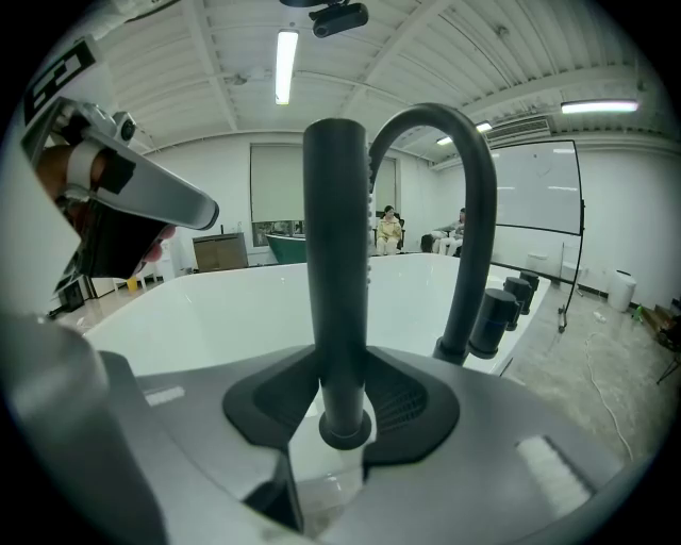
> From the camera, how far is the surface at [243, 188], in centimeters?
Roughly 252.9 cm.
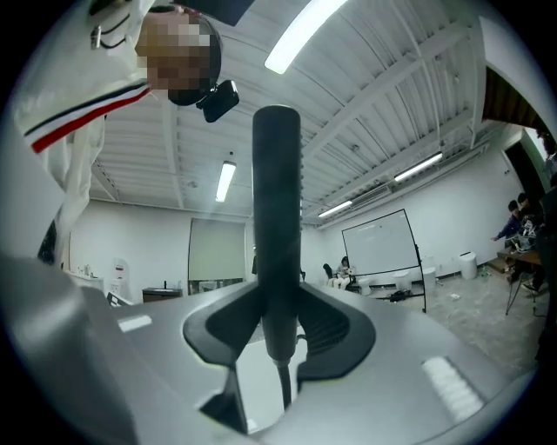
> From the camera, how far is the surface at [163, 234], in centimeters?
Roughly 254.2 cm.
